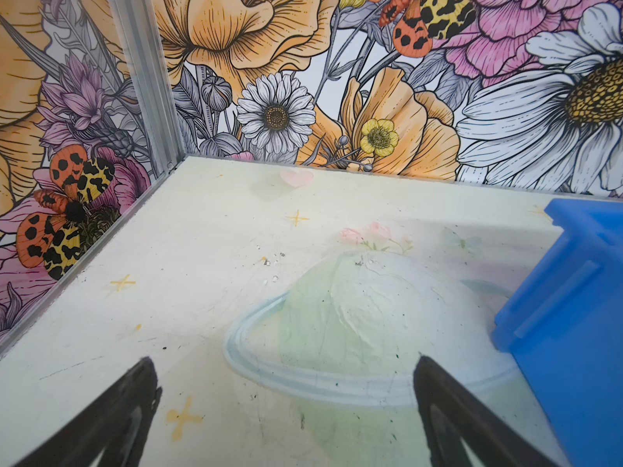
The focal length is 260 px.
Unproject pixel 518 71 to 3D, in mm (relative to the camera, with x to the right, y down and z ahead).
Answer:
(264, -195, 358)

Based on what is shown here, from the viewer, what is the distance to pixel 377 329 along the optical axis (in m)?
0.233

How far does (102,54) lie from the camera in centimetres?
30.2

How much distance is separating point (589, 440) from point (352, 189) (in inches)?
11.63

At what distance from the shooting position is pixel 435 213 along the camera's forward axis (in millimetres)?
362

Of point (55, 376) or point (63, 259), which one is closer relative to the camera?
point (55, 376)

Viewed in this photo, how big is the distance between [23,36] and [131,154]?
17.1 centimetres

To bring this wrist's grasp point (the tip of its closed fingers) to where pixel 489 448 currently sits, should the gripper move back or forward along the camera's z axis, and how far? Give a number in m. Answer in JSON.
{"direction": "back", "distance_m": 0.026}

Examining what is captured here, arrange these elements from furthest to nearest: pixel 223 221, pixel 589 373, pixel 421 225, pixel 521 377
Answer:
pixel 421 225 > pixel 223 221 > pixel 521 377 > pixel 589 373

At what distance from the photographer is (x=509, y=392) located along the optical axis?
0.679 ft

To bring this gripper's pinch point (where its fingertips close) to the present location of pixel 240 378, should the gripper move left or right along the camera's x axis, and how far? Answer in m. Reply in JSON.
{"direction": "left", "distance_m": 0.043}

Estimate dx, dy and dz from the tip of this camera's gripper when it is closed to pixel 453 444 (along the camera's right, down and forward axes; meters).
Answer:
(0.053, 0.012, -0.009)

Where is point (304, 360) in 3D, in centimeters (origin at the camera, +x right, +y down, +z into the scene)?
(-0.7, 9.2, 20.7)

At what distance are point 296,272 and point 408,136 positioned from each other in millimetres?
287

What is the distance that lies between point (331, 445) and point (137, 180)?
420mm

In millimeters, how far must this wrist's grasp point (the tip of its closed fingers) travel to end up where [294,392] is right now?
112

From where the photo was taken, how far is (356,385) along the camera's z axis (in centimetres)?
19.9

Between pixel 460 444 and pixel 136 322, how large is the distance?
0.232 m

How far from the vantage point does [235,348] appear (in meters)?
0.207

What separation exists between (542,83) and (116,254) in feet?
1.822

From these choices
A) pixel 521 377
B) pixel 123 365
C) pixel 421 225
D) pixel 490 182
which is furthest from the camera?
pixel 490 182

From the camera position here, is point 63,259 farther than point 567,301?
Yes

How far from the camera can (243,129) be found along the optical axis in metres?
0.436

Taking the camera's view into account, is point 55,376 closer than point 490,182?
Yes

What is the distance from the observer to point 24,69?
220mm

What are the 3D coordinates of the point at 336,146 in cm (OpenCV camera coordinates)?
(3.9, -13.7, 44.4)

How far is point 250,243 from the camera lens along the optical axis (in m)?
0.292
